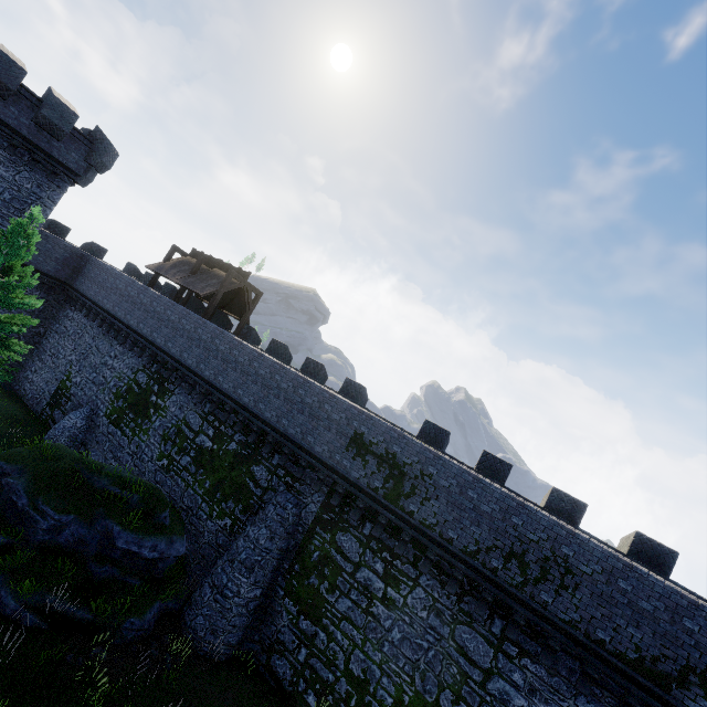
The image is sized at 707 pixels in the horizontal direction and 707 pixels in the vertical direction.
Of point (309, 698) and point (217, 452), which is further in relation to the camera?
point (217, 452)

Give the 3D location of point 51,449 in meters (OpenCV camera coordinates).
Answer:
(-13.17, 4.16, 15.41)

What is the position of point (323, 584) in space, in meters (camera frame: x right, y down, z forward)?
(-1.15, 8.77, 13.39)

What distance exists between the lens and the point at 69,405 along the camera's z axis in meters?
22.1

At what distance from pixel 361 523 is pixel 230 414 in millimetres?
8156

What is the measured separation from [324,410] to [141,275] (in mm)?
25718

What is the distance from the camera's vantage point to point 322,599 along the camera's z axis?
43.5 ft

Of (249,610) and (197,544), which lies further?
(197,544)

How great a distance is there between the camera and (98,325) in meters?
23.1

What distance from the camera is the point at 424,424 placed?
57.4 feet

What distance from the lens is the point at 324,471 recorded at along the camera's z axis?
46.8ft

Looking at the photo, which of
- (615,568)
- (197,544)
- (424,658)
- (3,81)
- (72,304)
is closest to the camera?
(615,568)

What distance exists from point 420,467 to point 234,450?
8866 mm

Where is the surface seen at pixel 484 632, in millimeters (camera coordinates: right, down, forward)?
(4143, 8828, 11188)

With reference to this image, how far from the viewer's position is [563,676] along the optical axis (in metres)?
10.2

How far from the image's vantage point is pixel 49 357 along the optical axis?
24.4 meters

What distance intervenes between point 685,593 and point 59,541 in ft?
62.3

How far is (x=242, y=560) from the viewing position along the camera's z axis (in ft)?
44.4

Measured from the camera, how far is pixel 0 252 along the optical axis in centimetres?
1392

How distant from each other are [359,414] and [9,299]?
15.3 metres

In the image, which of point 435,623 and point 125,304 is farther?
point 125,304

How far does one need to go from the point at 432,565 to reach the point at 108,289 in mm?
24807

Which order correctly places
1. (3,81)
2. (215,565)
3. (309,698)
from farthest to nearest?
(3,81) → (215,565) → (309,698)
